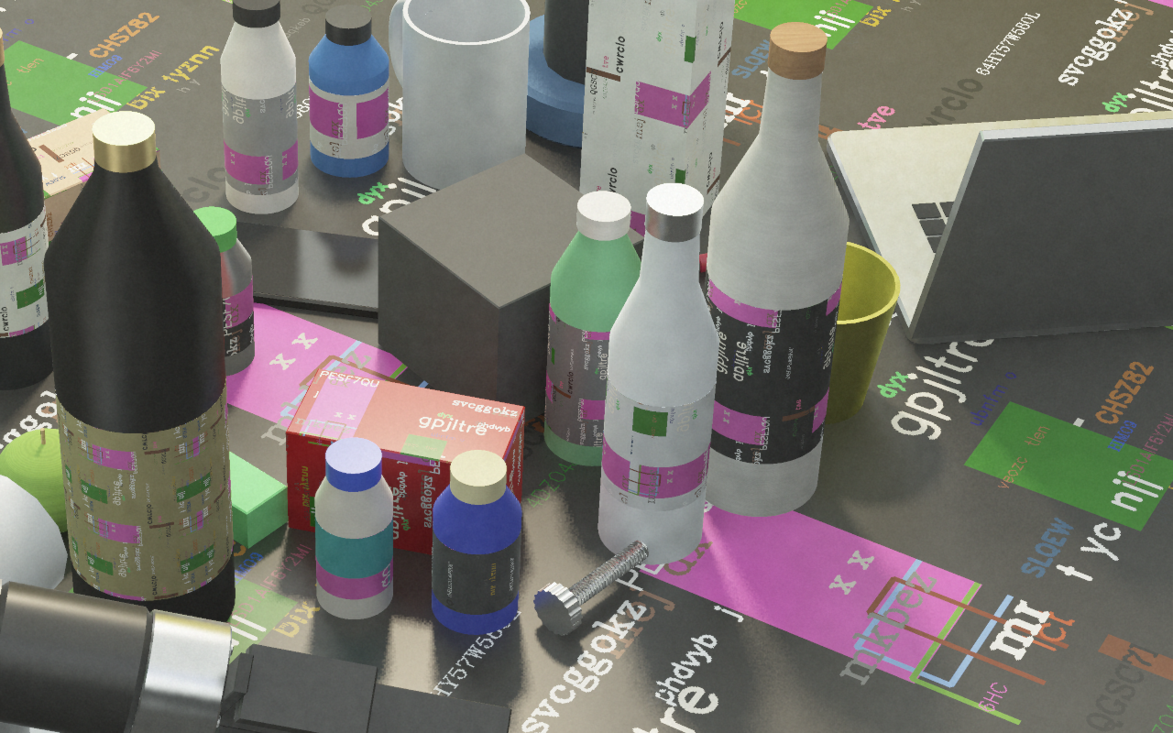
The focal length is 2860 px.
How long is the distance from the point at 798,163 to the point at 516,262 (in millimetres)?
220

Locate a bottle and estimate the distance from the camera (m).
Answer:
(141,385), 1.433 m

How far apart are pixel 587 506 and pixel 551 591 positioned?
0.362 feet

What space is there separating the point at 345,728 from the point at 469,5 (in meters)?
0.796

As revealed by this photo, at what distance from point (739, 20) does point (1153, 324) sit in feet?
1.426

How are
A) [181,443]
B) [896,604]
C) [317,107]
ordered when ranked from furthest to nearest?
[317,107] > [896,604] > [181,443]

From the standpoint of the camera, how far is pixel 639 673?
1.552 meters

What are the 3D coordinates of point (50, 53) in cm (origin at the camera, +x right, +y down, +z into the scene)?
(-37.7, -22.0, 201.6)

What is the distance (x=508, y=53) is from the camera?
1849 mm

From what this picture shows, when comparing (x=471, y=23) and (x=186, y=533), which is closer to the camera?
(x=186, y=533)

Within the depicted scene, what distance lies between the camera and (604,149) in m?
1.842

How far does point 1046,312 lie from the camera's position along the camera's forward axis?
1784mm

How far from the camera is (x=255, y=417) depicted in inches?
67.31

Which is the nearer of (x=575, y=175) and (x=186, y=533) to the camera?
(x=186, y=533)

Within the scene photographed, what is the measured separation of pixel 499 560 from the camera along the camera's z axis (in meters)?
1.542

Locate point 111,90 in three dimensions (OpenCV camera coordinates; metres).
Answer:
(-0.329, -0.191, 1.982)

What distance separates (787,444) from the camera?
162.8 centimetres

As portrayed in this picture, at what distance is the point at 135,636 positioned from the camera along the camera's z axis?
3.985 ft

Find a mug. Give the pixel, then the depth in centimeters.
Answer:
[460, 84], 185.1 centimeters
